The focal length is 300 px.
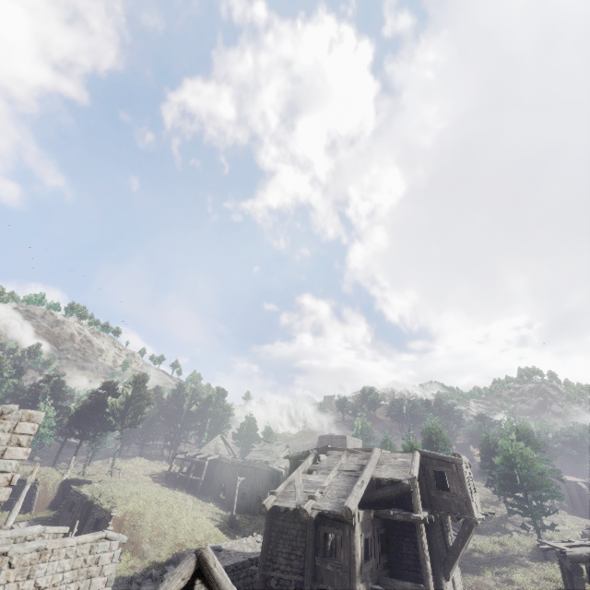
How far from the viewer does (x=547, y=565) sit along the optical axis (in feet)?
79.3

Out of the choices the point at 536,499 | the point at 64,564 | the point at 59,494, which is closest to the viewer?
the point at 64,564

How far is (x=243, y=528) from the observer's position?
33.0 meters

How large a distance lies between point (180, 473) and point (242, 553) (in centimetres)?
2548

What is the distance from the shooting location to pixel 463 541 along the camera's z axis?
599 inches

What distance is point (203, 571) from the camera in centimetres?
795

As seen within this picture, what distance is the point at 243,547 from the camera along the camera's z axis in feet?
81.3

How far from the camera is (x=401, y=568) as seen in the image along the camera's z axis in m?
15.9

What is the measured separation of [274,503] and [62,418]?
163 ft

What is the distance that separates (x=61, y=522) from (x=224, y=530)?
48.4ft

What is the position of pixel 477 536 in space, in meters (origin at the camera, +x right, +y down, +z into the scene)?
(18.70, 24.72, 30.14)

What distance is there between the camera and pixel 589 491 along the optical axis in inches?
1657

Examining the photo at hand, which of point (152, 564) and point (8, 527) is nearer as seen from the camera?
point (152, 564)

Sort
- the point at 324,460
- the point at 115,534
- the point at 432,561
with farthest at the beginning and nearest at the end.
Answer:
the point at 324,460
the point at 432,561
the point at 115,534

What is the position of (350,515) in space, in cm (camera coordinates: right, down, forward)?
(260, 1029, 1374)

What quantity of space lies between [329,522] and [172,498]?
19181 mm

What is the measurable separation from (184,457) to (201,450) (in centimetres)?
340

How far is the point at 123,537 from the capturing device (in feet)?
47.3

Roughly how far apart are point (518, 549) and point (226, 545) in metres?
26.3

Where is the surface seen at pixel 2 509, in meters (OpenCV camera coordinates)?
(-27.53, 20.16, 27.75)

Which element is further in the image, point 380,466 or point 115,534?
point 380,466

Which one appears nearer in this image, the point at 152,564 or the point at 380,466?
the point at 380,466

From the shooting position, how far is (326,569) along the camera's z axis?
45.1 ft
